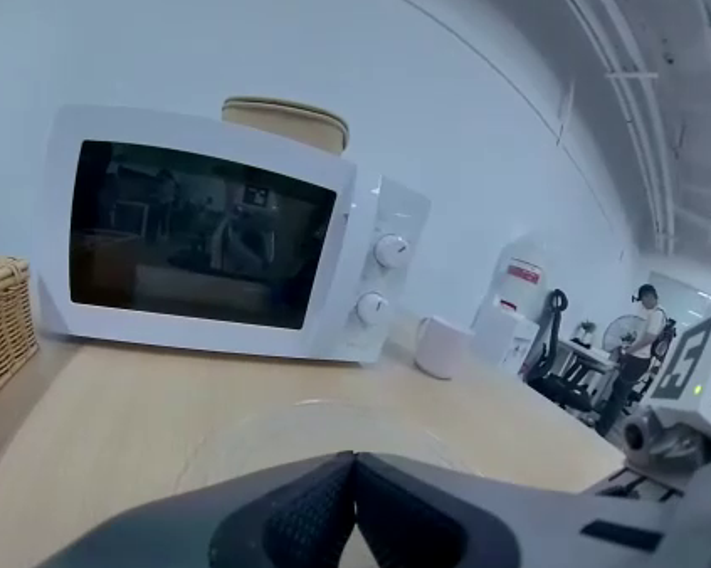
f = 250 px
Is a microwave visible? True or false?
true
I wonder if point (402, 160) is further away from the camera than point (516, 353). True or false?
false
